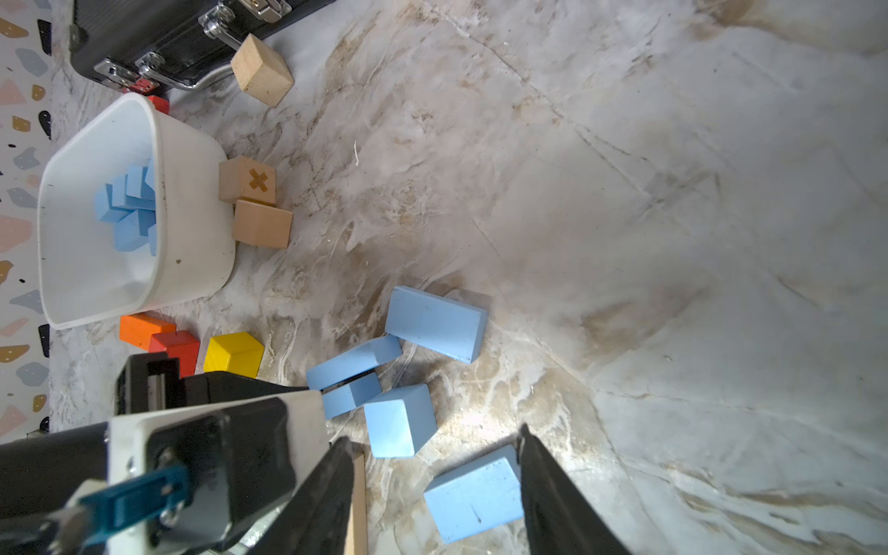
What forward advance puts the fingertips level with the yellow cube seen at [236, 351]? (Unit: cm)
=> 13.5 cm ahead.
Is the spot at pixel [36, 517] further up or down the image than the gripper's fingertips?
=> The spot at pixel [36, 517] is further down in the image.
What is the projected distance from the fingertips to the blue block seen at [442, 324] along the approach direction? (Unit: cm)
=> Roughly 8.9 cm ahead of the tips.
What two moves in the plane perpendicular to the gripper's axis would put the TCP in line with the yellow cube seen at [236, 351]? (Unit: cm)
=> The in-plane displacement from the gripper axis to the yellow cube seen at [236, 351] amounts to 16.4 cm left and 7.6 cm down.
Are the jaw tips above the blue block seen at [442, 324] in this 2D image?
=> No.
